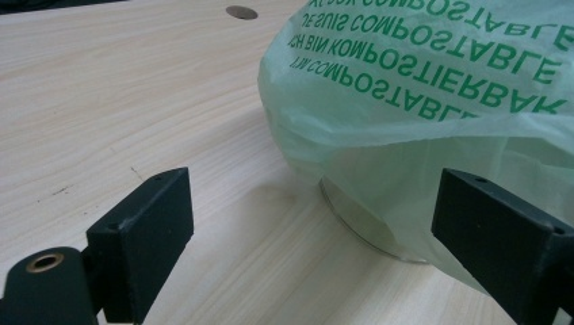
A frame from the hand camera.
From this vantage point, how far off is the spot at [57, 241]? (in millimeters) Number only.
174
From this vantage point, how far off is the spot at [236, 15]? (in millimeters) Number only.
443
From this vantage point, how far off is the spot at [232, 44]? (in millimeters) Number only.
380
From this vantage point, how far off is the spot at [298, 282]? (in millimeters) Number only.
188
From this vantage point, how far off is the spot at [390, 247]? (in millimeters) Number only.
219
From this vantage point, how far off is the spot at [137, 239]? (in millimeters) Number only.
66
